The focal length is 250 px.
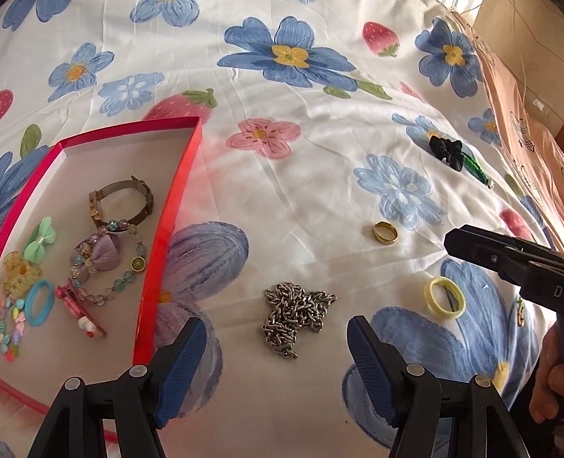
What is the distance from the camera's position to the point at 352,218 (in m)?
0.209

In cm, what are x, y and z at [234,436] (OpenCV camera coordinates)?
(-2.5, 10.6, 9.4)

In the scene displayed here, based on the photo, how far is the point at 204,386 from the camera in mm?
113

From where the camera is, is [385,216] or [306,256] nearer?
[306,256]

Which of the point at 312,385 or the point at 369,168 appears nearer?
the point at 312,385

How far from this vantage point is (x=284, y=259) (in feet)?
0.569

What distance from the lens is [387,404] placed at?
2.33 inches

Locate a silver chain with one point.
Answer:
(294,317)

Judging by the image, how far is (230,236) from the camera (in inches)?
7.13

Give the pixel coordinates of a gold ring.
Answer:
(385,232)

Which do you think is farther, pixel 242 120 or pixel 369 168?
pixel 242 120

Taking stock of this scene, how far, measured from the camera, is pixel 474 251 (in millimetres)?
124

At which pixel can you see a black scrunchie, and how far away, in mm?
(446,150), 297 mm

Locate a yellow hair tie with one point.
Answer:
(445, 295)

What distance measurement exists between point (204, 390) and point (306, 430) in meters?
0.060

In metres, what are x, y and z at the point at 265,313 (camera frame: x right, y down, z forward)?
(-0.010, 0.051, 0.147)

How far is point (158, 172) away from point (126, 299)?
0.129 meters

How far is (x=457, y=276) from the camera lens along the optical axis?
0.180m

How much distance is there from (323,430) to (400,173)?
0.270m

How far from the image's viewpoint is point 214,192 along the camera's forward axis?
0.211 metres

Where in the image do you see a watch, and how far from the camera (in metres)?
(121, 201), 0.195 metres

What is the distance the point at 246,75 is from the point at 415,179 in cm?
30.8

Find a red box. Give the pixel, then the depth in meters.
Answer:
(176, 189), 0.181 meters
